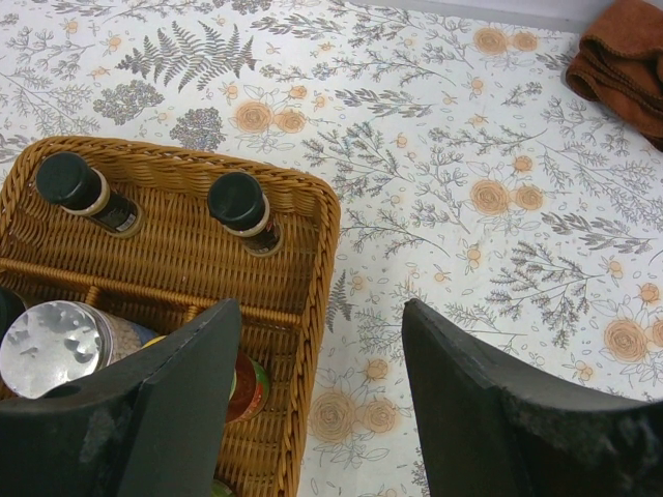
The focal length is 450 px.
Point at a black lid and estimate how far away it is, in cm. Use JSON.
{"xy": [235, 202], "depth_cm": 32.2}
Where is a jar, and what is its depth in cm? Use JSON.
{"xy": [68, 339], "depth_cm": 24.9}
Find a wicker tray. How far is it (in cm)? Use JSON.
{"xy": [125, 289], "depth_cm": 35.8}
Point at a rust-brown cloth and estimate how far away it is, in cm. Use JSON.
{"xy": [654, 67], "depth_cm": 46.3}
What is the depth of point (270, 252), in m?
0.41
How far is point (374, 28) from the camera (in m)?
0.52
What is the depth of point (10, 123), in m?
0.48
